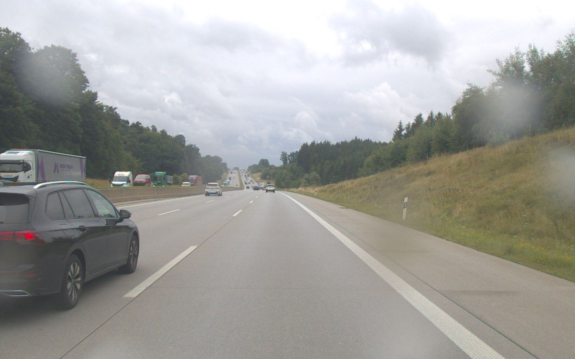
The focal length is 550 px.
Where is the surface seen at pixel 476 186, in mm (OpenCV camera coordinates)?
(11149, 409, 32621)

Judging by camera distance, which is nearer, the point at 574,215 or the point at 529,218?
the point at 574,215

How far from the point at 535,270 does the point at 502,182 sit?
21.6m

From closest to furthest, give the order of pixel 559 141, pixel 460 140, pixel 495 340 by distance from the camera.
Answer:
pixel 495 340 → pixel 559 141 → pixel 460 140

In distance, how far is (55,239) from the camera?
6.25 m

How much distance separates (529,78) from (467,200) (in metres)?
32.1

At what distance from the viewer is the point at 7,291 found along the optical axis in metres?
4.95

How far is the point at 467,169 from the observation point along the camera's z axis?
4191 centimetres

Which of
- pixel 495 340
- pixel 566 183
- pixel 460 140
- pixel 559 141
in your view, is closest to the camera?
pixel 495 340

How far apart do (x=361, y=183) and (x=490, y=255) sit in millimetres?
61828

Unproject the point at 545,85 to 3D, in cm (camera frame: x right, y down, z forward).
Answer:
(2634, -911, 5631)

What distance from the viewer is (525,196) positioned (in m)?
24.6

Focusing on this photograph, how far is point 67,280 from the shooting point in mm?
6234

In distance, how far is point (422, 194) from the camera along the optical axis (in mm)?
39268

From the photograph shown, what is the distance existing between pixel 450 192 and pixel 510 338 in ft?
93.0

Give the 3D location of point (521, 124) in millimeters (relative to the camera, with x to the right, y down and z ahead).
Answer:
(24430, -5433, 57763)

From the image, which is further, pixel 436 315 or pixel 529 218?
pixel 529 218

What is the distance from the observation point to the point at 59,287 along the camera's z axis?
6.07 meters

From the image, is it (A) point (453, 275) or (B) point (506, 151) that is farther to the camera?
(B) point (506, 151)

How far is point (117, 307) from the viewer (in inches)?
272

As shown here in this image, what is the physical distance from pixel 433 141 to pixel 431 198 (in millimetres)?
45112

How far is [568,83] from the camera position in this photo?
51067 mm

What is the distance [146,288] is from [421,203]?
27.5 metres
